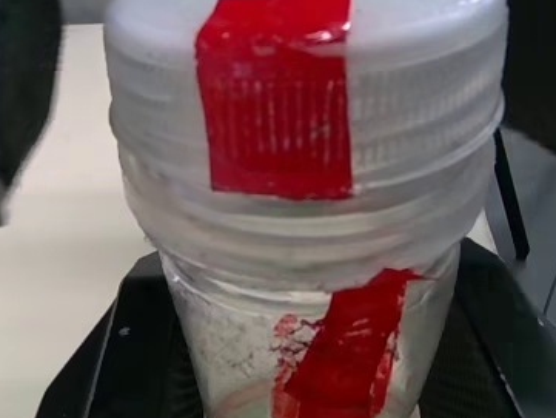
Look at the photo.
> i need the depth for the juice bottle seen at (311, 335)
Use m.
Roughly 0.058 metres.
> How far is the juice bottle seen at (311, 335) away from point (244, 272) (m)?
Roughly 0.009 metres.
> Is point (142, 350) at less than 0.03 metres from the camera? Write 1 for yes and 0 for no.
0
